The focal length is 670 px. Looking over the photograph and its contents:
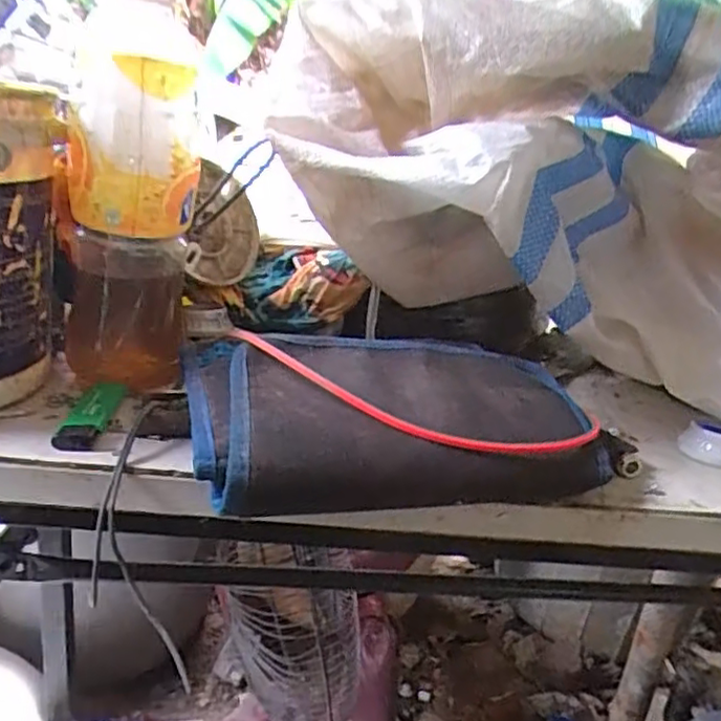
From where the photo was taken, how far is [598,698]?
114.7 cm

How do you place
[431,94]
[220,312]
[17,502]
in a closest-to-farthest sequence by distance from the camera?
[17,502] → [431,94] → [220,312]

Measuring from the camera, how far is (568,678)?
1.19m

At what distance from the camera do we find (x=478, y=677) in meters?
1.21

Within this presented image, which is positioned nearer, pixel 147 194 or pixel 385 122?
pixel 147 194

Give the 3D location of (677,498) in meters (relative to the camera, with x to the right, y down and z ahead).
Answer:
(0.197, 0.086, 0.418)

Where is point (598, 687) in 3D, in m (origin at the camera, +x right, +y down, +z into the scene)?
(0.430, 0.591, 1.209)

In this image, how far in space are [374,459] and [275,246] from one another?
0.28 metres

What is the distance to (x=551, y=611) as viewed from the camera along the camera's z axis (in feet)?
4.13

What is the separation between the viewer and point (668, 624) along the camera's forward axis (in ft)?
3.16

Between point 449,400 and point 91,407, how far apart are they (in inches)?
8.60

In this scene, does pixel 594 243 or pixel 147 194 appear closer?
pixel 147 194

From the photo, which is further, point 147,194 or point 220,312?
point 220,312

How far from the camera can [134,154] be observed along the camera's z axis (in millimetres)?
405

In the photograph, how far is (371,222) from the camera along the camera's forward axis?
1.491ft

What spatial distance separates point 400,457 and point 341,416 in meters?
0.04

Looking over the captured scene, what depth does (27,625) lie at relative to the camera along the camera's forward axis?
0.99 metres

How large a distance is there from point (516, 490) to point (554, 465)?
0.03 m

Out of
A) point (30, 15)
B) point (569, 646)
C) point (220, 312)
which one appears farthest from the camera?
point (30, 15)

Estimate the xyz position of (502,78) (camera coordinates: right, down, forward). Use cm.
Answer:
(8.7, -17.3, 41.1)

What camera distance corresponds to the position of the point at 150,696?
1.12 meters

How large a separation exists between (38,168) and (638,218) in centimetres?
39.3

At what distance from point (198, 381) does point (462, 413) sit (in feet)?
0.50
